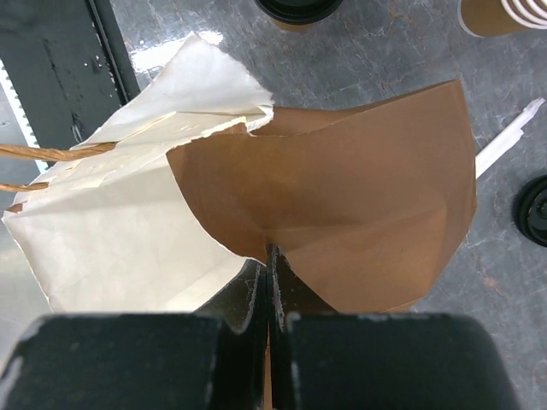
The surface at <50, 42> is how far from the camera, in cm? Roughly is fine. The camera is 37 cm from the surface at <50, 42>.
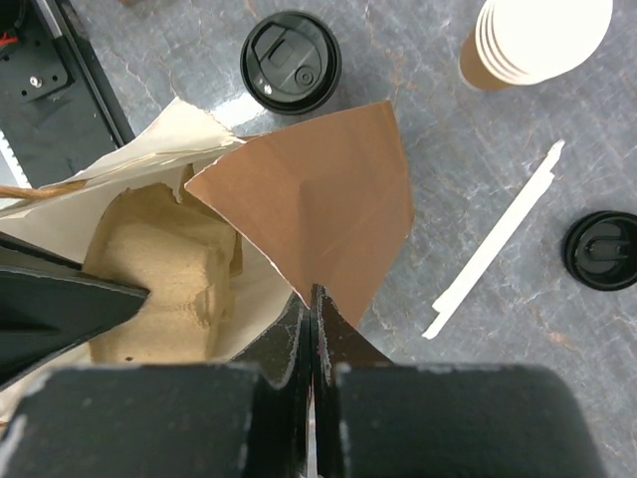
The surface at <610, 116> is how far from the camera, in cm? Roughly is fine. The camera is 43 cm from the surface at <610, 116>.
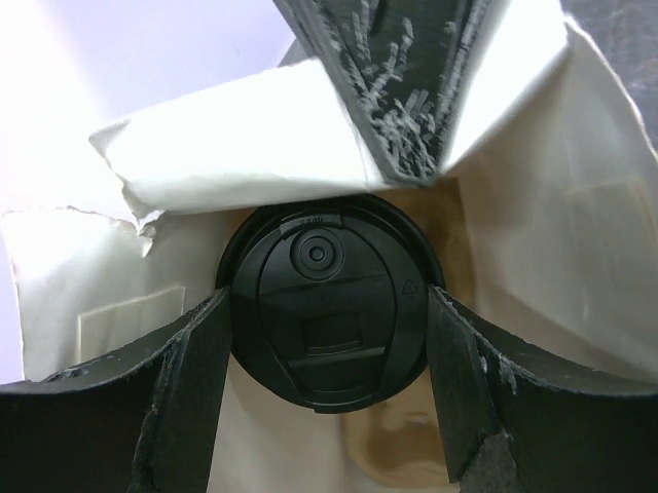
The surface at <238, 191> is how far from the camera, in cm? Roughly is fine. The camera is 10 cm from the surface at <238, 191>.
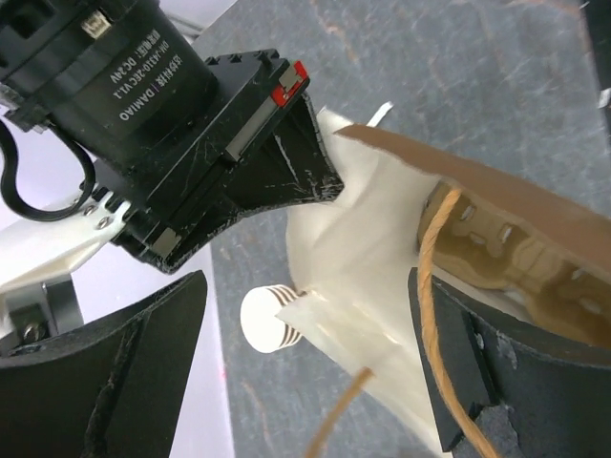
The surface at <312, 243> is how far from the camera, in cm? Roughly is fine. The camera is 24 cm from the surface at <312, 243>.
